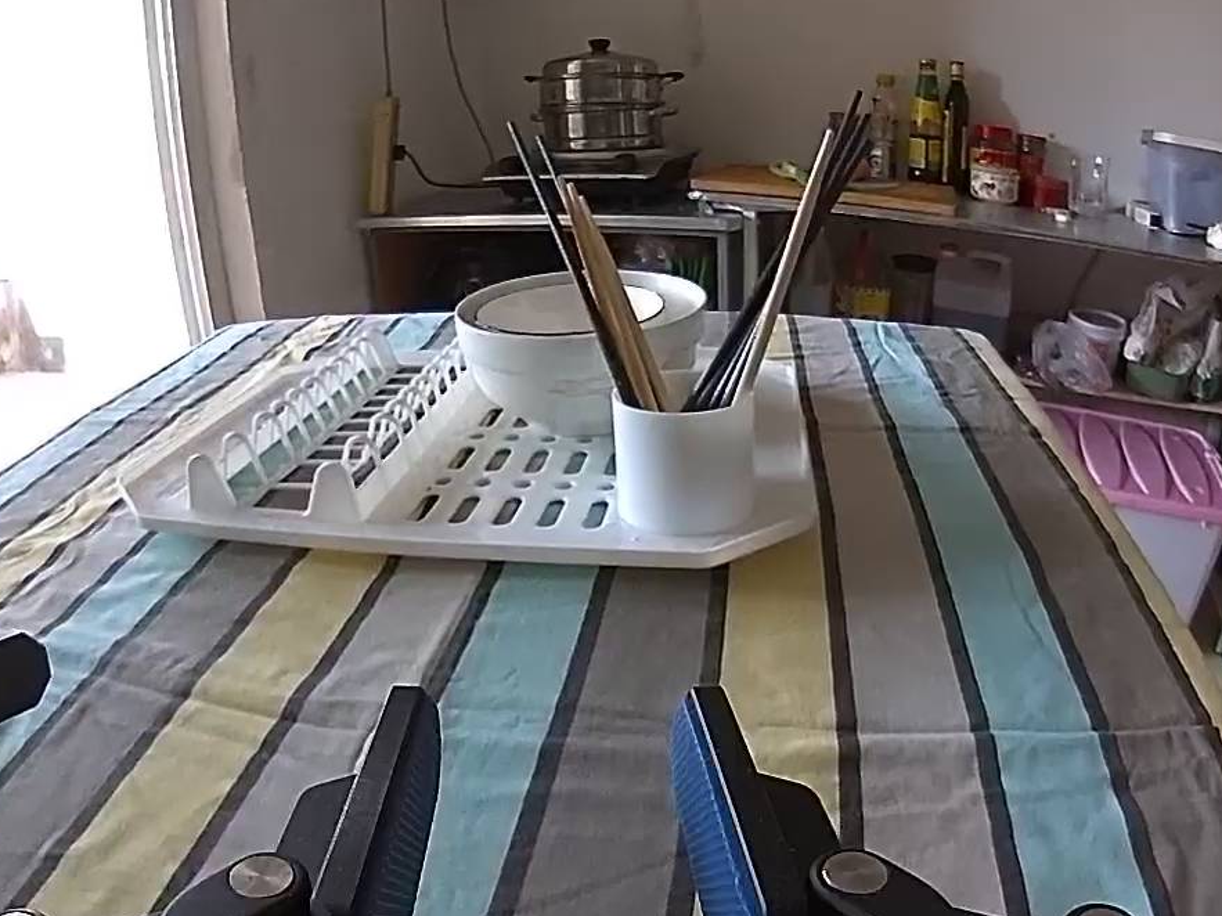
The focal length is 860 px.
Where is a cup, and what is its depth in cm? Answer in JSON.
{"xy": [681, 466], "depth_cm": 37.6}
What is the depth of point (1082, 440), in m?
1.339
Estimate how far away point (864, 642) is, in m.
0.328
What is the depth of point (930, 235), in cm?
150.1
